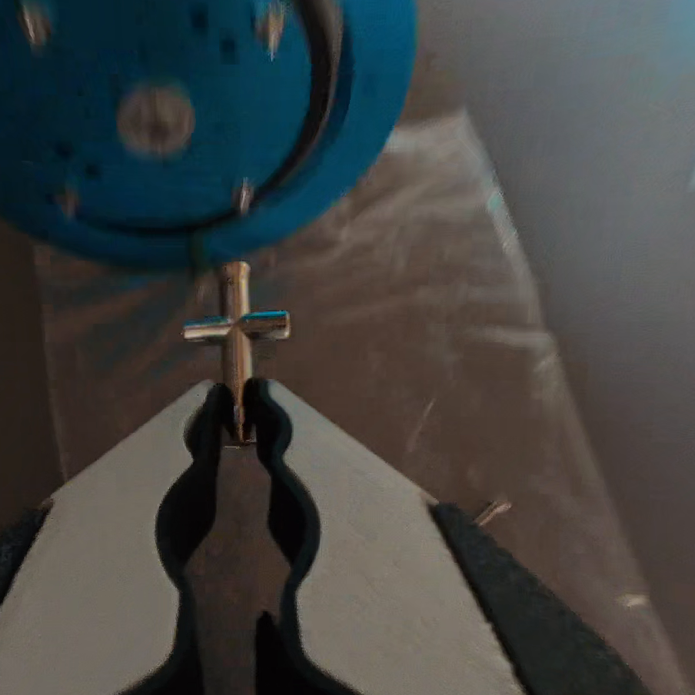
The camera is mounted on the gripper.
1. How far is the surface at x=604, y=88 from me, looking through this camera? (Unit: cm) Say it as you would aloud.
Thirty-two centimetres.
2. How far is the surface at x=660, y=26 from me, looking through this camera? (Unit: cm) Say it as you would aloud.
Thirty-five centimetres.
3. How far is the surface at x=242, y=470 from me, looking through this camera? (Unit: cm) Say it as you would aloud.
Nineteen centimetres.
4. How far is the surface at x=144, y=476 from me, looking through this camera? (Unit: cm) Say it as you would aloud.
Nine centimetres.
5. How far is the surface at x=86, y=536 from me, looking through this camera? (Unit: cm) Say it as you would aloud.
Eight centimetres.
